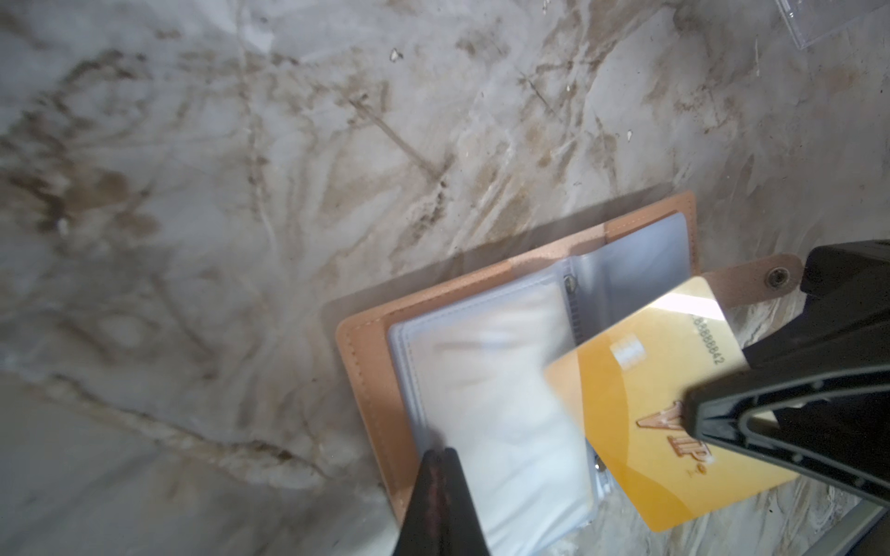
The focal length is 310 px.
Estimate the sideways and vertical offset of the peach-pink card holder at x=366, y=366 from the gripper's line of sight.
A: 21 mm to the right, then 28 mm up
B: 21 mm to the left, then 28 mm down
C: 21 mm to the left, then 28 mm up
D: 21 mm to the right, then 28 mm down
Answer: C
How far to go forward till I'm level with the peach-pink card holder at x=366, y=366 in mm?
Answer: 10 mm
